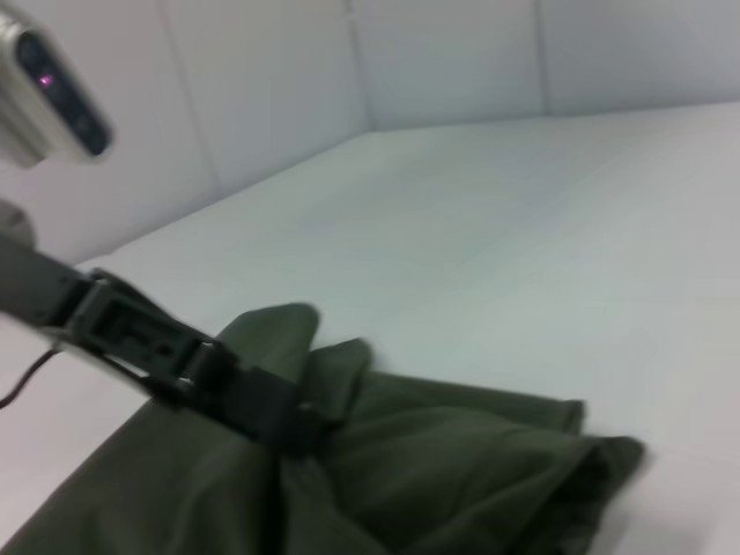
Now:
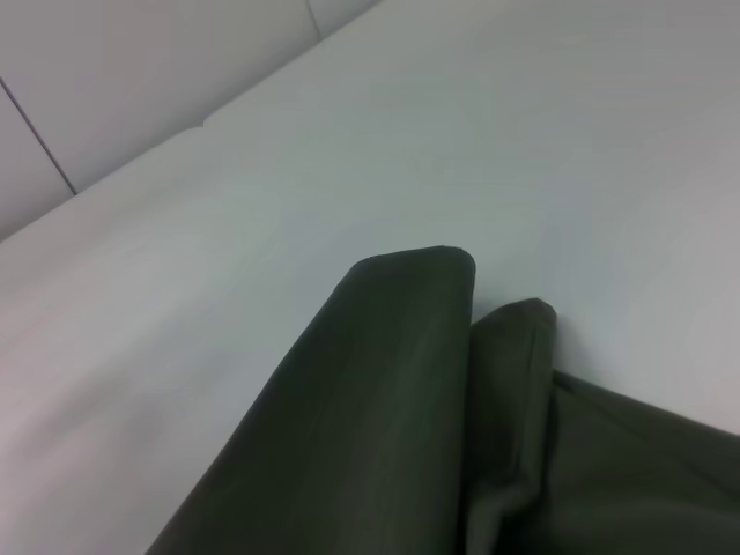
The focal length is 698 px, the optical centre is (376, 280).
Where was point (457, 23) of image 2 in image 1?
[332, 191]
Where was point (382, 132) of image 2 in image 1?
[267, 256]
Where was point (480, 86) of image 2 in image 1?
[344, 229]
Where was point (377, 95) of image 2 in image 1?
[266, 234]
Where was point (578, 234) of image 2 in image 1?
[399, 309]
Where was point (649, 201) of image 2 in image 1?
[446, 291]
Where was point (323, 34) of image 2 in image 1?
[224, 194]
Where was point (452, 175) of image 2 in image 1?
[318, 280]
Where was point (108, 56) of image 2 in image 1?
[40, 192]
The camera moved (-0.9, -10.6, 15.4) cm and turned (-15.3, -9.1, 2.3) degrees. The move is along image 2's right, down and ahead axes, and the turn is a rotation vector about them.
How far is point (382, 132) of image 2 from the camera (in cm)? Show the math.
Same point in image 1: (267, 256)
Lens distortion: small
Corrected for the turn = (267, 256) rotated by (15.3, 9.1, -2.3) degrees = (372, 67)
Disparity in y = 67 − 132 = -65 px
Pixels from centre = 67 − 280 = -213 px
Depth = (focal length × move down − pixels from centre × move ahead) ÷ disparity = (698 × (-10.6) − (-213) × 15.4) ÷ (-65) = (-7398.8 − (-3280.2)) ÷ (-65) = -4118.6 ÷ (-65) = 63.4 cm
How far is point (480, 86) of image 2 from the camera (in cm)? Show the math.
Same point in image 1: (344, 229)
Lens distortion: small
Corrected for the turn = (344, 229) rotated by (15.3, 9.1, -2.3) degrees = (451, 31)
Disparity in y = 31 − 86 = -55 px
Pixels from centre = 31 − 280 = -249 px
Depth = (focal length × move down − pixels from centre × move ahead) ÷ disparity = (698 × (-10.6) − (-249) × 15.4) ÷ (-55) = (-7398.8 − (-3834.6)) ÷ (-55) = -3564.2 ÷ (-55) = 64.8 cm
